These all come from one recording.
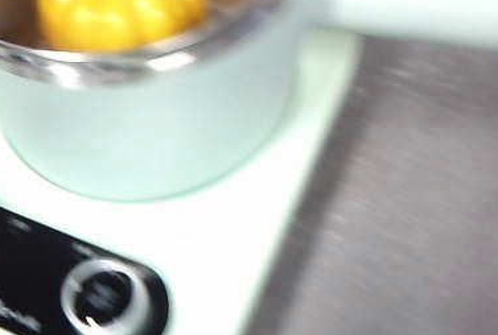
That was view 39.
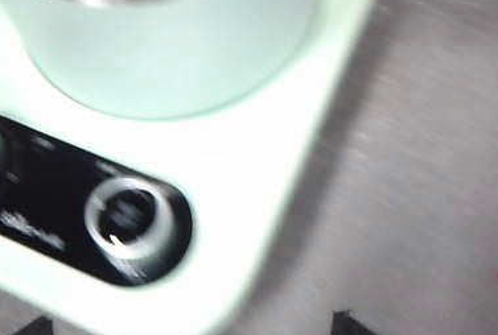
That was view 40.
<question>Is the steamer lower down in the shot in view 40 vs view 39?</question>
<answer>no</answer>
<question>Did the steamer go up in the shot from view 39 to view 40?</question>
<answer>yes</answer>
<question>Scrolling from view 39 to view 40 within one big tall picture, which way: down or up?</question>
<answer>down</answer>
